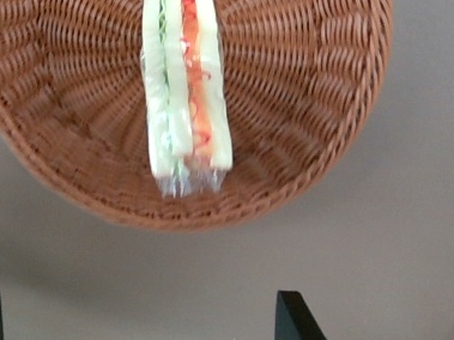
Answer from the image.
Lateral shift needed to align the end effector with the sandwich located at (183, 83)? Answer in a sentence.
Answer: Relative to the jaws, the side-to-side position of the sandwich located at (183, 83) is 0.7 inches right.
Need depth of the sandwich located at (183, 83) from the camera. Answer in a sentence.
Answer: Looking through the camera, the sandwich located at (183, 83) is about 11.4 inches away.
To point directly at the sandwich located at (183, 83), which way does the arm need to shift in the wrist camera view, upward or downward? Answer in a sentence.
Answer: In this camera frame, the fingers aim at the sandwich located at (183, 83) once they move up.
